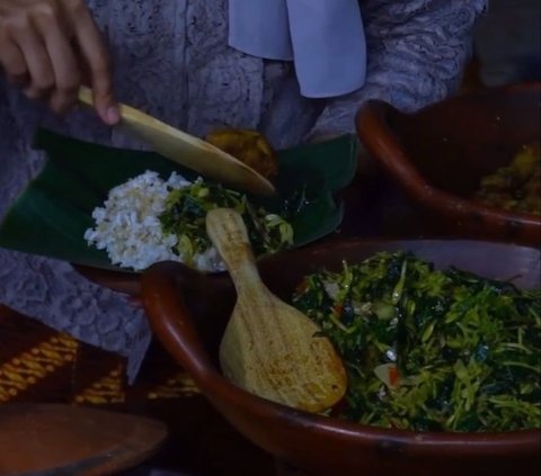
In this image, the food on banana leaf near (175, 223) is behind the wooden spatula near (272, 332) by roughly 28 centimeters.
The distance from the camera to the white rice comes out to 184 centimeters.
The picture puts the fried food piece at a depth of 187 centimeters.
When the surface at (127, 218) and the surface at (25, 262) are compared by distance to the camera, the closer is the surface at (127, 218).
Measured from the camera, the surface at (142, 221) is 186 centimeters away.
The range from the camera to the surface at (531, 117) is 193 centimeters.
